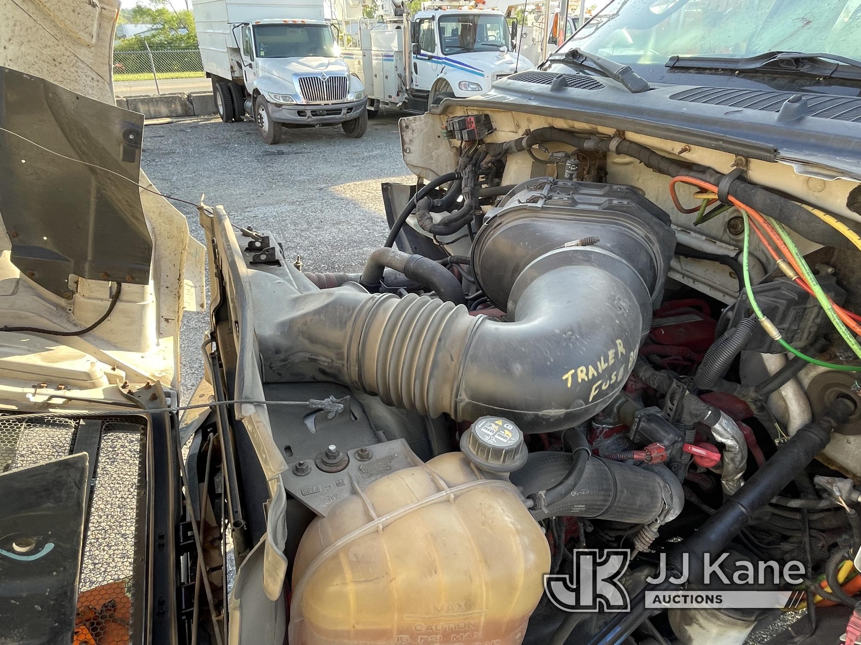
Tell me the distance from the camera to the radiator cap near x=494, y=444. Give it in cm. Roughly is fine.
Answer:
93 cm
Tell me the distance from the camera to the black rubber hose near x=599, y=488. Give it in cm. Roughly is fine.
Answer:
101 cm
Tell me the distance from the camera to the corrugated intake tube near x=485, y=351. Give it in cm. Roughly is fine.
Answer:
97 cm
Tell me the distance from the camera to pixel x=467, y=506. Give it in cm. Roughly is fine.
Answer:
91 cm
